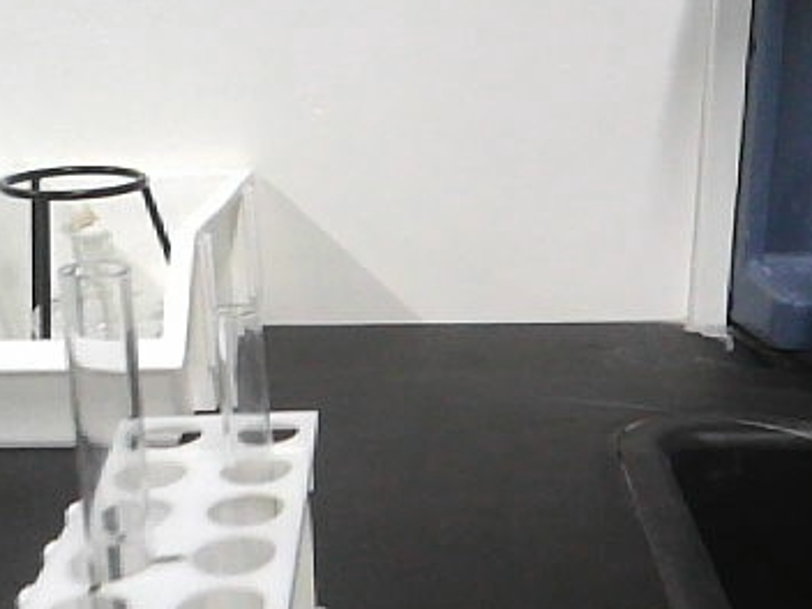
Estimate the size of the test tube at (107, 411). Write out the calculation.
Physical span ~ 8.5 cm
Opposite edges: (93, 262), (123, 574)
Span in pixels = sqrt((123 - 93)**2 + (574 - 262)**2) = 313 px
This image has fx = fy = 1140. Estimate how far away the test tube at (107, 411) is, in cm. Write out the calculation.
Depth = focal length * physical span / span in pixels = 1140 * 8.5 / 313 = 31.0 cm
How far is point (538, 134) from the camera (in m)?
0.786
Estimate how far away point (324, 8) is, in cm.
75.0
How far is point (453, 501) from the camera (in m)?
0.569
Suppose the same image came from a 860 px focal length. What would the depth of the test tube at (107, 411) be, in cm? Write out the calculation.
Depth = focal length * physical span / span in pixels = 860 * 8.5 / 313 = 23.4 cm
